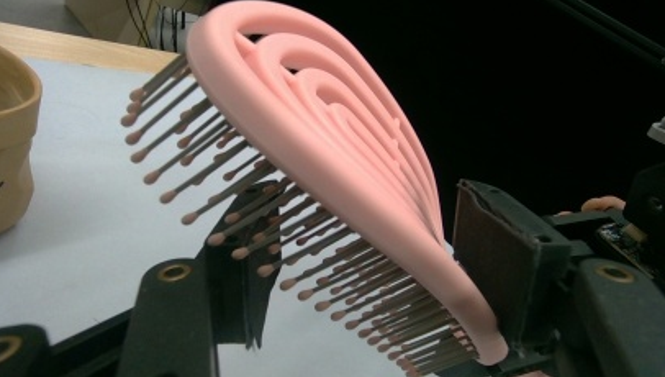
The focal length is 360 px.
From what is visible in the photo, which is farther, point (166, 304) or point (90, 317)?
point (90, 317)

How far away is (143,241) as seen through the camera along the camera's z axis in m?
0.22

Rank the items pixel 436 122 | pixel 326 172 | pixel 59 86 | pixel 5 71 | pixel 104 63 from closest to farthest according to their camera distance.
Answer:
pixel 326 172, pixel 5 71, pixel 59 86, pixel 104 63, pixel 436 122

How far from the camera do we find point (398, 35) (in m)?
1.12

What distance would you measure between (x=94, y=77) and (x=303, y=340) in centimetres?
28.9

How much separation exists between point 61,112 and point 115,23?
1480 millimetres

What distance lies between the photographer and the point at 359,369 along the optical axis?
231 mm

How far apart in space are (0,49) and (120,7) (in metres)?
1.54

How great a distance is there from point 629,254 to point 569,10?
0.93 metres

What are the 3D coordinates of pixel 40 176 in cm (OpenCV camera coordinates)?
(-17.7, -0.7, 21.3)

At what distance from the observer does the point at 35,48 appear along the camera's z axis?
0.33 m

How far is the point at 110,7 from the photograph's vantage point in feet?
4.66

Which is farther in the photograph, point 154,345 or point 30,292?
point 30,292

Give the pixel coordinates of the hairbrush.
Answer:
(328, 138)

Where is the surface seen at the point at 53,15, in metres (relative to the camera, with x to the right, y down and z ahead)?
(-1.184, -0.733, 1.490)

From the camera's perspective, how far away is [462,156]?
1.05 metres

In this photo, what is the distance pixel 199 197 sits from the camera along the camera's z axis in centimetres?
27.1

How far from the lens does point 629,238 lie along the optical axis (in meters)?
0.16
